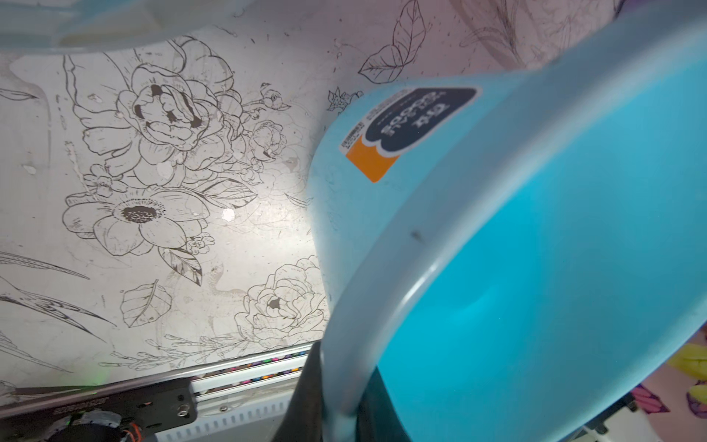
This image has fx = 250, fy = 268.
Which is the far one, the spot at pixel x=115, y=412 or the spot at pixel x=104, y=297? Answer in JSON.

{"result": "spot at pixel x=115, y=412"}

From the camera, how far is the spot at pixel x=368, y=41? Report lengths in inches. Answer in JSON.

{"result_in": 7.7}

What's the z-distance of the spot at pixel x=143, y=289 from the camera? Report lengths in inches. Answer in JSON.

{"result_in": 9.0}

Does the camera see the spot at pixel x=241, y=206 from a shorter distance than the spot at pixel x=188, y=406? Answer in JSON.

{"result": true}

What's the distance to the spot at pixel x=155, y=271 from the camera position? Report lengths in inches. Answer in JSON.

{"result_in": 8.9}

